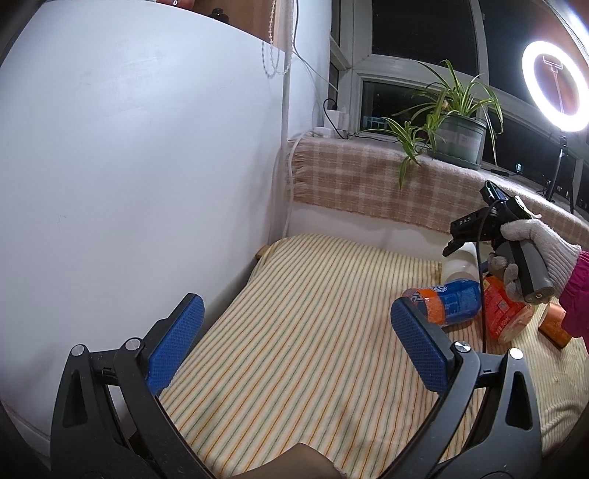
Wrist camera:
If I'm looking through this camera, how far away is the spot at column 264, row 362? Tell me briefly.
It's about 21.8 cm away.
If I'm looking through this camera, how far away is the spot at column 473, row 303? Tell me briefly.
It's about 22.2 cm away.
If I'm looking through this camera, how far away is the spot at column 253, row 406? Tell me briefly.
It's about 16.8 cm away.
If I'm looking through this camera, how far away is the spot at column 367, row 353? Tell me briefly.
It's about 22.9 cm away.
